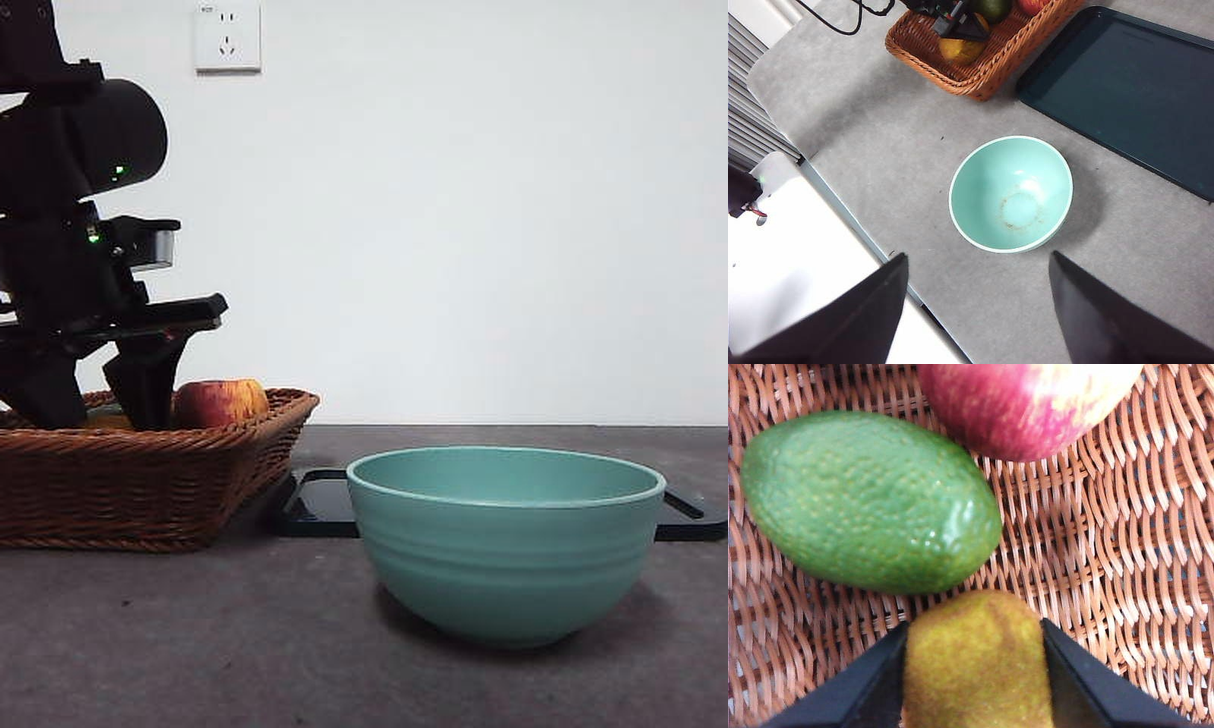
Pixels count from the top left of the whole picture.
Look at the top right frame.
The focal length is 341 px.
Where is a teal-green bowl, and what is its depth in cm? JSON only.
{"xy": [1010, 193], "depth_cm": 38.1}
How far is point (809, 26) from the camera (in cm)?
68.2
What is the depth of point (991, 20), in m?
0.475
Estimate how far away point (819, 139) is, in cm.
52.9
